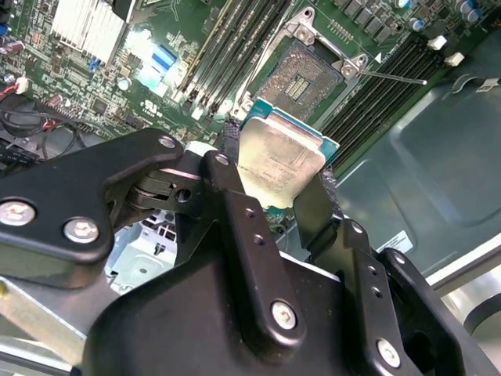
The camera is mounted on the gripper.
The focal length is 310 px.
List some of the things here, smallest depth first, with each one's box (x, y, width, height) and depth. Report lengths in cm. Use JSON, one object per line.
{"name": "metal CPU socket", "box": [238, 99, 100, 109], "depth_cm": 14.4}
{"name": "silver heatsink", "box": [52, 0, 73, 64], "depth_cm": 22.9}
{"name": "green motherboard", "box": [0, 0, 495, 164], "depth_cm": 24.4}
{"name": "metal CPU socket", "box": [256, 42, 87, 79], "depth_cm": 25.3}
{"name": "black RAM slot", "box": [323, 34, 120, 133], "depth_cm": 26.7}

